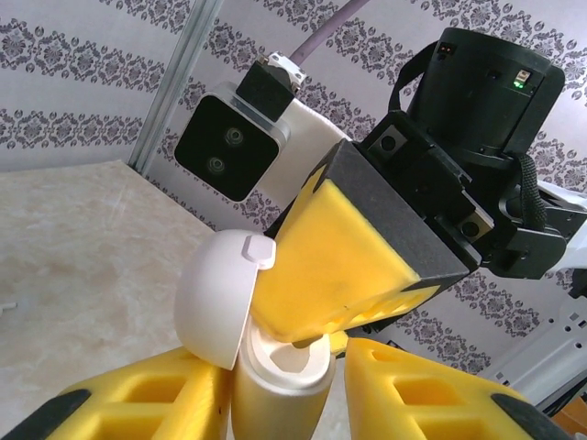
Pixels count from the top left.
distance camera the lid @ (218, 277)
A rough figure will do. Write numbers in words.
Answer: Seven centimetres
I need the length of the lid @ (218, 277). A rough figure will do. Write numbers in words.
Answer: Three centimetres
